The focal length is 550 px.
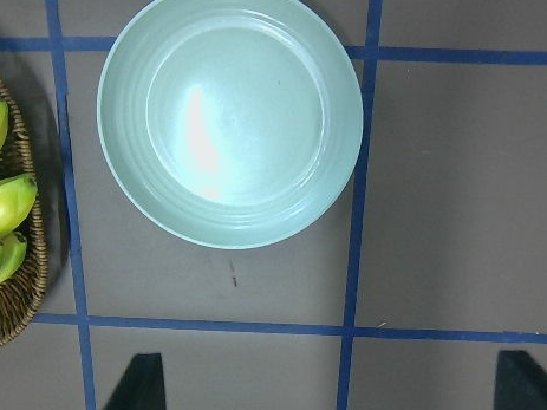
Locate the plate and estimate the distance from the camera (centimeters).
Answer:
(229, 112), 42.8 centimeters

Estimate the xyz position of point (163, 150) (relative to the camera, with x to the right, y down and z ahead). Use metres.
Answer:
(-0.085, -0.042, 0.436)

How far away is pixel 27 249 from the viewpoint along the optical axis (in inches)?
17.77

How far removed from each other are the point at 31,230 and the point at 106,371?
0.155m

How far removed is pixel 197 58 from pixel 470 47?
0.203 meters

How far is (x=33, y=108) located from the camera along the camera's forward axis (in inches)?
17.42

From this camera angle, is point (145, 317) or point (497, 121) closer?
point (497, 121)

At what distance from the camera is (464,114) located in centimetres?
42.5

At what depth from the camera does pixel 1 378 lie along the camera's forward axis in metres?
0.518

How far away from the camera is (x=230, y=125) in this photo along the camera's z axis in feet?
1.411

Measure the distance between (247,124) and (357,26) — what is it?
0.109m

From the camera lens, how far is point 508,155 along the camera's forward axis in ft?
1.416

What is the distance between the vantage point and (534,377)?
0.401 ft

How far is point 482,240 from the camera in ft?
1.484

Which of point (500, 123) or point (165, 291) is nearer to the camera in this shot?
point (500, 123)

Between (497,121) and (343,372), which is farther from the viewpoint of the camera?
(343,372)

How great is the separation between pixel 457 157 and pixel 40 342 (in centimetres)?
39.8

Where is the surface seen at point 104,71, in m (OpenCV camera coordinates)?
(-0.121, -0.096, 0.406)
